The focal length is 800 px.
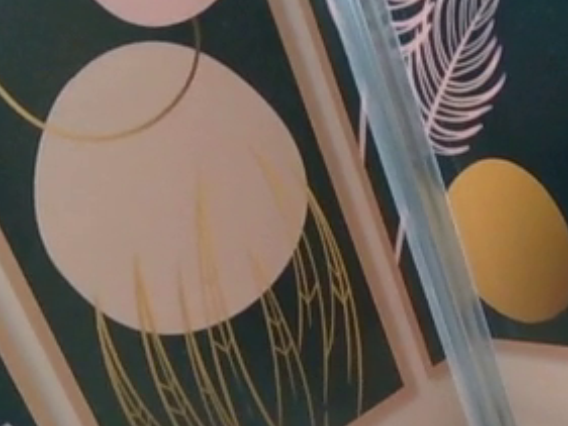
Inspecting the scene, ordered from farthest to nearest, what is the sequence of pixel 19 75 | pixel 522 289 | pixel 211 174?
pixel 522 289 → pixel 211 174 → pixel 19 75

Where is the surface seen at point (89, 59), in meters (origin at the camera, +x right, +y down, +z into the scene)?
(-0.156, -0.123, 0.697)

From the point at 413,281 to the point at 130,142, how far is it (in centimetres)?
33.8

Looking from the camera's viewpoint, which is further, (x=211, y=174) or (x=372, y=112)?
(x=372, y=112)

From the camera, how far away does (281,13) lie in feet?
2.611

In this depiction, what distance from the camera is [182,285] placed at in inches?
28.66

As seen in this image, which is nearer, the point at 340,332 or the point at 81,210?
the point at 81,210

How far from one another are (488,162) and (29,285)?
43.5cm

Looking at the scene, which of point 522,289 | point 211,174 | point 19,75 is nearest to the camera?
point 19,75

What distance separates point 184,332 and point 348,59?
32.2 cm

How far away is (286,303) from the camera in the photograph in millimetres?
783

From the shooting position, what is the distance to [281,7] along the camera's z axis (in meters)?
0.796

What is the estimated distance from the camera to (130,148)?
0.712 metres

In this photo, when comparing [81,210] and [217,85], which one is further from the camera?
[217,85]

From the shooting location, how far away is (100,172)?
2.284 feet

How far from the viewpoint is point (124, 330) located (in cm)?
69.8

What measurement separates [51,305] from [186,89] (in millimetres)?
223

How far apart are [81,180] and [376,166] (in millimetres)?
307

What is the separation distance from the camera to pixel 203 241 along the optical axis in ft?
2.433

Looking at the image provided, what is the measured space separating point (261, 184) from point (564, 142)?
11.11 inches

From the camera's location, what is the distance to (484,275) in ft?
2.784

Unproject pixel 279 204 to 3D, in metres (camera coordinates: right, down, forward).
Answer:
(-0.002, -0.006, 0.785)

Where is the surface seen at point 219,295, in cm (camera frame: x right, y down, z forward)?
(-5.9, 7.7, 74.6)
